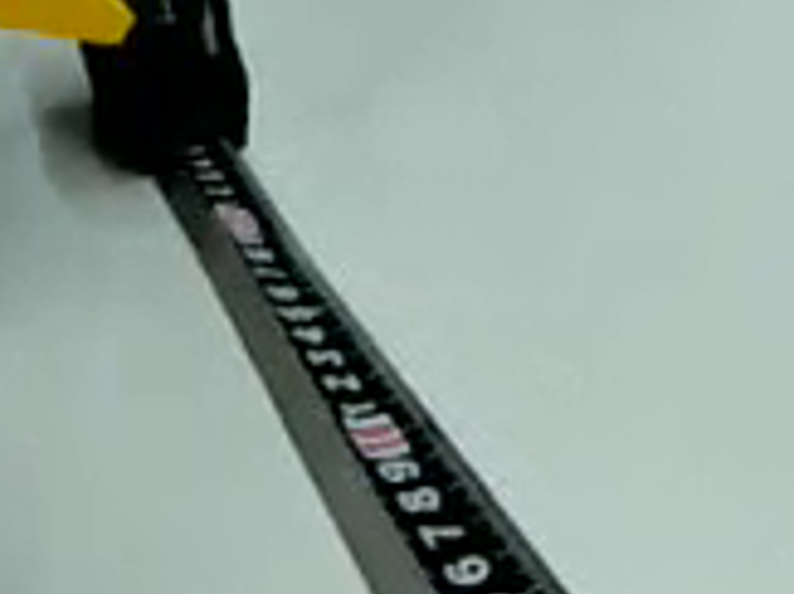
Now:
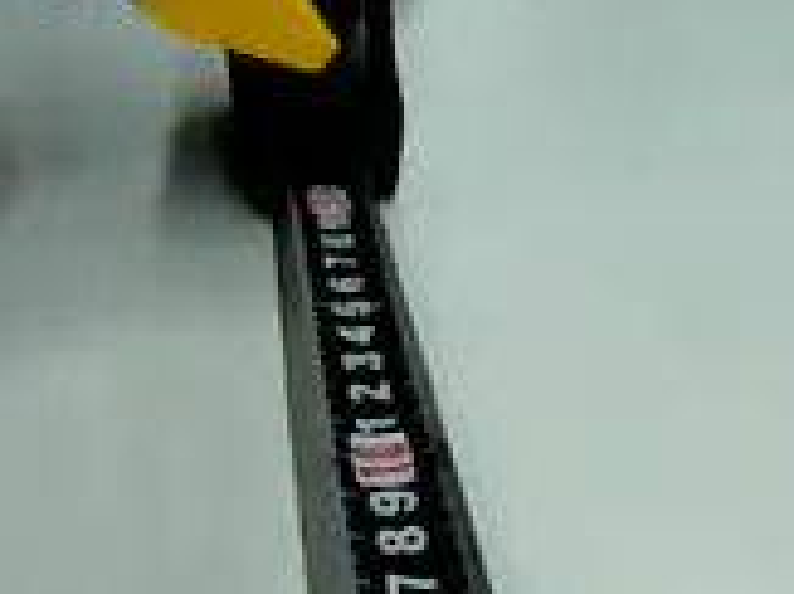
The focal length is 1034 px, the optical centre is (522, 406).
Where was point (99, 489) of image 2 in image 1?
[79, 401]
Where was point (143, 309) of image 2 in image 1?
[65, 265]
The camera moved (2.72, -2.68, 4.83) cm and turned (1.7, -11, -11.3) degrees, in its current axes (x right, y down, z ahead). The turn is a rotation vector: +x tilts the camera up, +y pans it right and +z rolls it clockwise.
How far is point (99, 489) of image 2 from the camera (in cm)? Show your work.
Same point in image 1: (79, 401)
Lens distortion: too large to triangulate
Depth ~ 19.4 cm
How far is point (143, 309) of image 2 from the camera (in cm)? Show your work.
Same point in image 1: (65, 265)
Lens distortion: too large to triangulate
Depth ~ 23.9 cm
